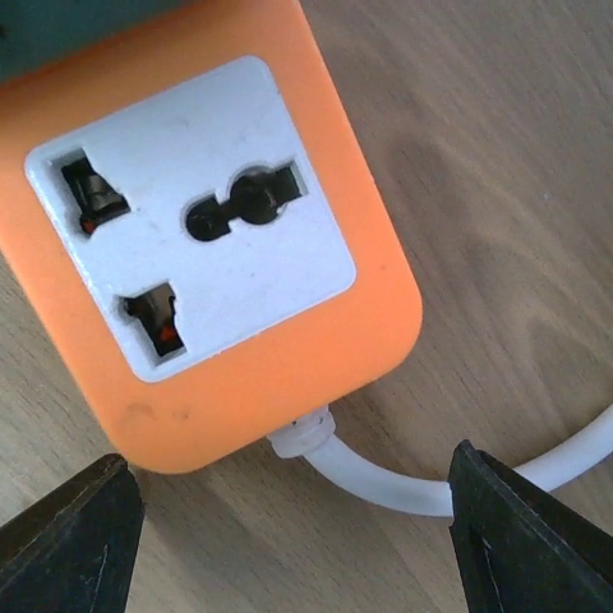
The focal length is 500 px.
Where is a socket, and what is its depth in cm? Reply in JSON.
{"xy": [215, 254], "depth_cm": 6.5}
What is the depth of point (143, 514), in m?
0.10
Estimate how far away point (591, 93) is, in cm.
10.5
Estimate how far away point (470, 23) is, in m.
0.10
